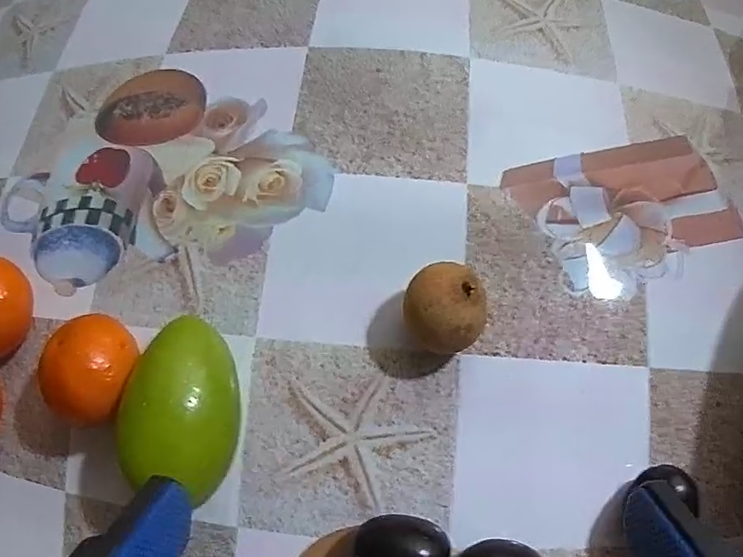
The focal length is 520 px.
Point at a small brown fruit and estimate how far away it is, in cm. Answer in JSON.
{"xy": [444, 298], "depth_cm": 14.5}
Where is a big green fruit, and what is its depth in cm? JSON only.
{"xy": [178, 420], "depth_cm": 12.5}
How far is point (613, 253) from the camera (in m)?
0.17
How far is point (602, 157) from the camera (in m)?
0.18
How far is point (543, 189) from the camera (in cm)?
17.9
